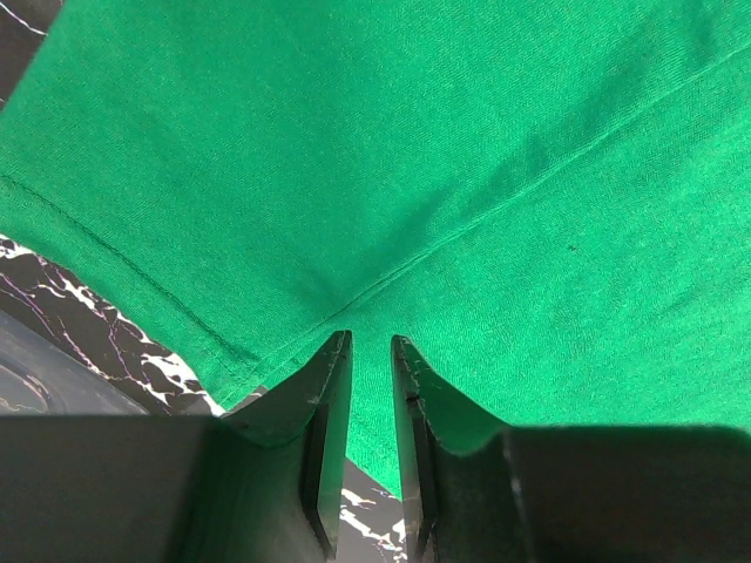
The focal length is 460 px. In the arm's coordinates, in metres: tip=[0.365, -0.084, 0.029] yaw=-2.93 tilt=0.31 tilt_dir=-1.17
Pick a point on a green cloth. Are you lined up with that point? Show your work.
Green cloth: at (507, 184)
Spot straight below the gripper: (374, 314)
Offset right in the image ≈ 0.038 m
Offset up in the image ≈ 0.051 m
Image right, in the arm's axes = (cos(yaw), sin(yaw)) = (cos(-2.93), sin(-2.93)) = (-0.978, -0.210)
Image up, in the arm's axes = (-sin(yaw), cos(yaw)) = (0.210, -0.978)
Move = offset right × image right + offset up × image up = 0.038 × (-0.978, -0.210) + 0.051 × (0.210, -0.978) = (-0.026, -0.058) m
New position = tip + move = (0.365, -0.084) + (-0.026, -0.058) = (0.339, -0.142) m
Distance to move = √((-0.026)² + (-0.058)²) = 0.064 m
Lined up (within 0.02 m)? 0.064 ≥ 0.02, so no
